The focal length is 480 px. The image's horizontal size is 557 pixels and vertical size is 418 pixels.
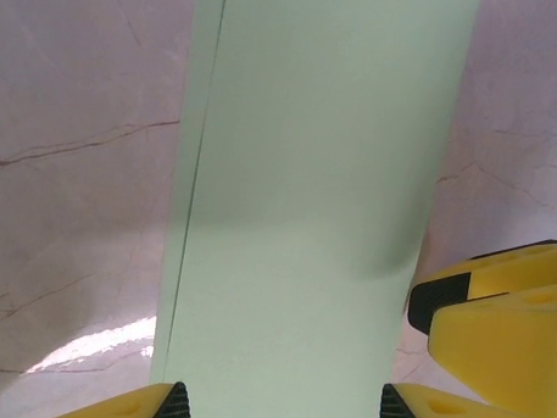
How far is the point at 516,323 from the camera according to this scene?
11.6cm

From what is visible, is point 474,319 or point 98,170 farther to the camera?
point 474,319

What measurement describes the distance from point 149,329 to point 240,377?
37 mm

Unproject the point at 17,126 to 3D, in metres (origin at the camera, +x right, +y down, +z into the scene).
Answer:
(-0.047, -0.015, 0.086)

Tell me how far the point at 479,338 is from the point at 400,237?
0.182 ft

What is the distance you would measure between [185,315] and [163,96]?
0.053 metres

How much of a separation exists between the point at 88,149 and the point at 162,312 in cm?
4.3

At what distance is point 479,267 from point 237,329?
94 mm

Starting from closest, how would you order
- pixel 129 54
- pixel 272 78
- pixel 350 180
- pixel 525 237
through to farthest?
pixel 129 54 → pixel 272 78 → pixel 350 180 → pixel 525 237

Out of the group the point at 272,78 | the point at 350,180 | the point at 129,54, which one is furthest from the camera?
the point at 350,180

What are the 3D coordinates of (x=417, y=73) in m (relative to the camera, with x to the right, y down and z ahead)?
(0.045, -0.044, 0.156)

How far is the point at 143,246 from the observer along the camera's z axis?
10.7 cm

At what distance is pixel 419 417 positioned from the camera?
0.237 ft

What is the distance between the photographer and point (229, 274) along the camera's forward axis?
4.95 inches

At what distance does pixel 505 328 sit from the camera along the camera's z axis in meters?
0.118

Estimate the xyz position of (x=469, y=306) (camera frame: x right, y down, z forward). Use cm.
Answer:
(5.2, 2.7, 12.9)

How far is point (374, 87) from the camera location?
145 millimetres

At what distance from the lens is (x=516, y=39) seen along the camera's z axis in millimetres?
192

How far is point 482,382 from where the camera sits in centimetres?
12.3

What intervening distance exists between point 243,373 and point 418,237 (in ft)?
0.280

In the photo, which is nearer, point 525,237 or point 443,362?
point 443,362

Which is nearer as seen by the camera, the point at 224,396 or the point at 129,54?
the point at 129,54

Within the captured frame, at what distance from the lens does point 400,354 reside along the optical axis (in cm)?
19.4
